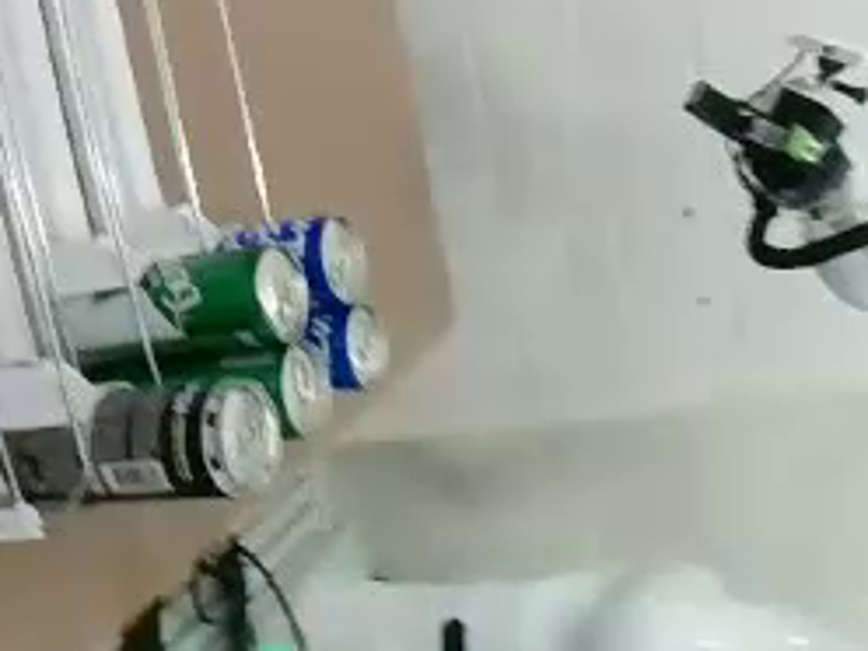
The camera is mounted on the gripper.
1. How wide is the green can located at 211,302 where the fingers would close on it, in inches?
The green can located at 211,302: about 2.0 in.
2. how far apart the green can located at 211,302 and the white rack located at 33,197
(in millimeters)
Around 129 mm, point to point.
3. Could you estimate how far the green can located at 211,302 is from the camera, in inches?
It's about 24.2 in away.
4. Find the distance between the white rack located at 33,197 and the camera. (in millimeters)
Close to 643 mm.
